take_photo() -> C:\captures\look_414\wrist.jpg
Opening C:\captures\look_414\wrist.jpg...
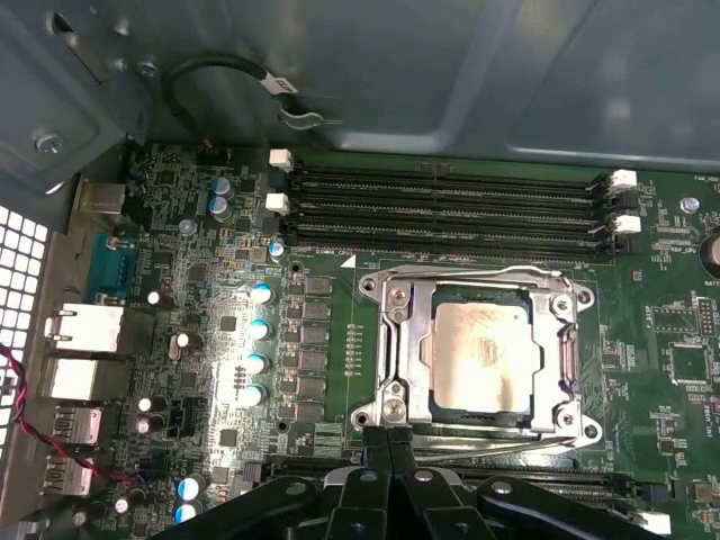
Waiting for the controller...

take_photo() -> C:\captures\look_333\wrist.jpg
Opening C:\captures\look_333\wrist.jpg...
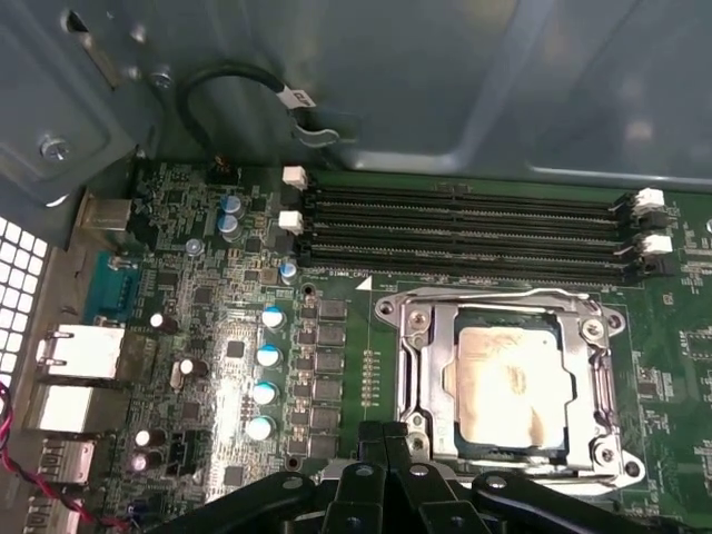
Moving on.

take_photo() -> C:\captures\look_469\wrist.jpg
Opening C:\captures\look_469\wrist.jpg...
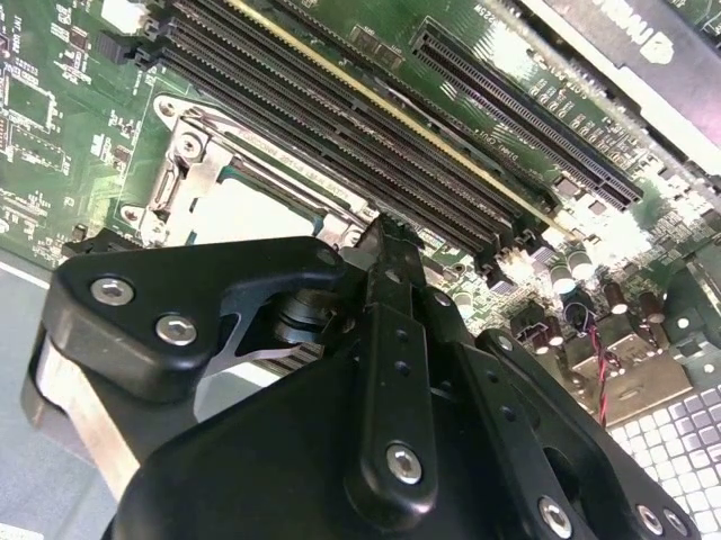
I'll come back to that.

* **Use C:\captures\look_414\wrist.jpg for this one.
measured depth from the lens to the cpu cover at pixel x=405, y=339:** 0.183 m.
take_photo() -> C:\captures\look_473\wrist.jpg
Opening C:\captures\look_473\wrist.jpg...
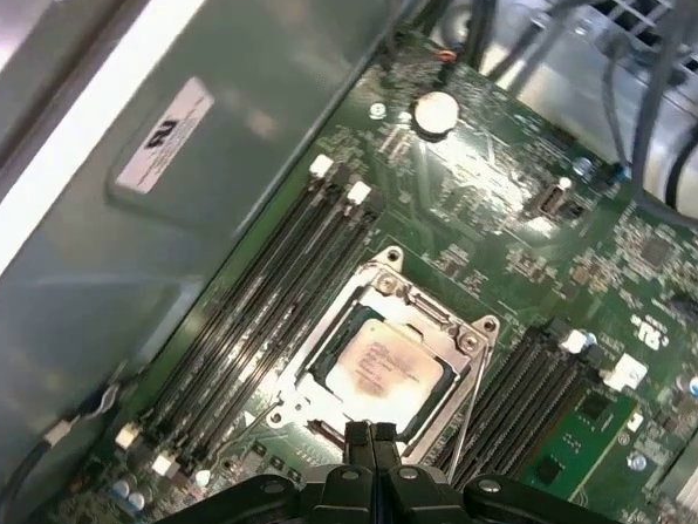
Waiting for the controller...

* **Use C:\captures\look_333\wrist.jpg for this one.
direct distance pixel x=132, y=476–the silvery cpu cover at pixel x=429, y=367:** 0.116 m.
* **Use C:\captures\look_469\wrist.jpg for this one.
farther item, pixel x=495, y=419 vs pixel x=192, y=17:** Pixel x=192, y=17.
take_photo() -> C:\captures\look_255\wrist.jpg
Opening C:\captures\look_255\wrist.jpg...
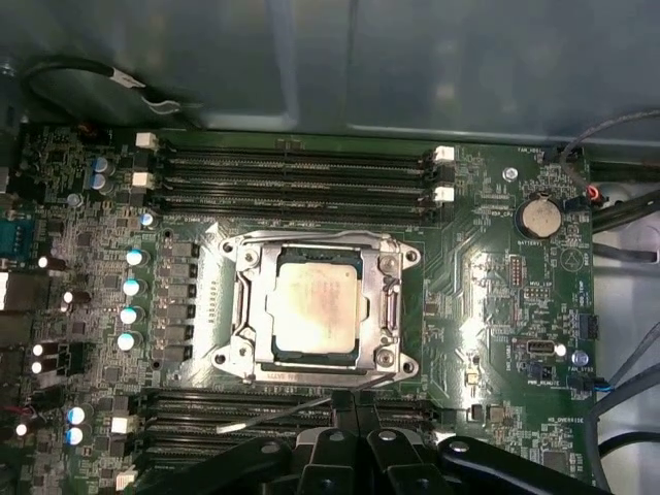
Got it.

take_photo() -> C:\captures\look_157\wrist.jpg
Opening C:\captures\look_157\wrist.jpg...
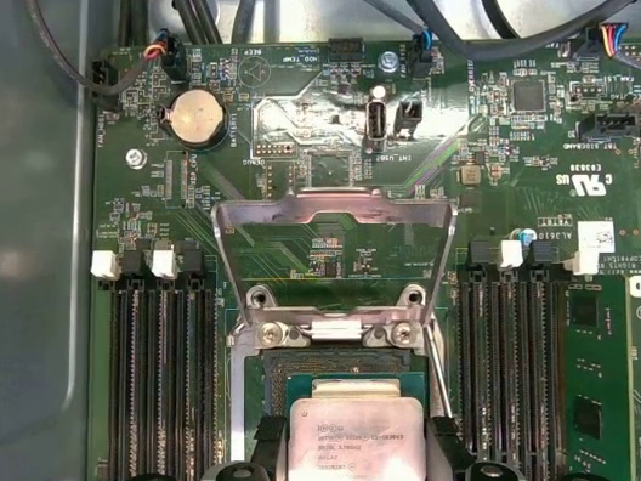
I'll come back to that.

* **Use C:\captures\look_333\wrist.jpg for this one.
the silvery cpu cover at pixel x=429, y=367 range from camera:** 0.168 m.
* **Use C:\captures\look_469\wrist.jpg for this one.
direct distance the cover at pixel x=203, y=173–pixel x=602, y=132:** 0.136 m.
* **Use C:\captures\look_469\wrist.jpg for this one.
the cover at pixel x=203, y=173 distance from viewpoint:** 0.162 m.
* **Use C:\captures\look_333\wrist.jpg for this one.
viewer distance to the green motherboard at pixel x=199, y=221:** 0.190 m.
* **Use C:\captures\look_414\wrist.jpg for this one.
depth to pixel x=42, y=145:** 0.130 m.
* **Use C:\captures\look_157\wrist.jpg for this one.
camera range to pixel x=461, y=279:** 0.170 m.
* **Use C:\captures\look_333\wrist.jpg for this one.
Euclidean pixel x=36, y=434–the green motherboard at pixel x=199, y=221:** 0.096 m.
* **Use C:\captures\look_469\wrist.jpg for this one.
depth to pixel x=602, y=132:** 0.142 m.
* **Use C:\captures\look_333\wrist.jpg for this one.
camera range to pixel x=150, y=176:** 0.196 m.
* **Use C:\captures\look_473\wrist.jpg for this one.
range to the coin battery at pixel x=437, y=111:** 0.217 m.
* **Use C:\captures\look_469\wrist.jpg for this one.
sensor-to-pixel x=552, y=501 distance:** 0.066 m.
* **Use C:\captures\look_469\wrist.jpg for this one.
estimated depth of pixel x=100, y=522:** 0.173 m.
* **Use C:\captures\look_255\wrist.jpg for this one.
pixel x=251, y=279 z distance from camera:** 0.205 m.
